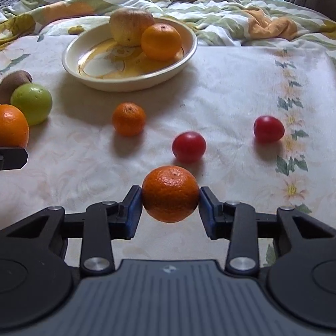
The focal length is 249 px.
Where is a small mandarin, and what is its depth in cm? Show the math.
Pixel: (170, 193)
Opposite edges: (169, 165), (171, 223)
Size in pixels = sqrt((171 - 169)^2 + (223 - 165)^2) = 58 px
Physical size: about 3.2 cm
Distance from the camera = focal length * physical size / size in pixels = 249 * 3.2 / 58 = 13.7 cm
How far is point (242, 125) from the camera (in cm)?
26.8
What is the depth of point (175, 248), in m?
0.184
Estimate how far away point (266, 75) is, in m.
0.329
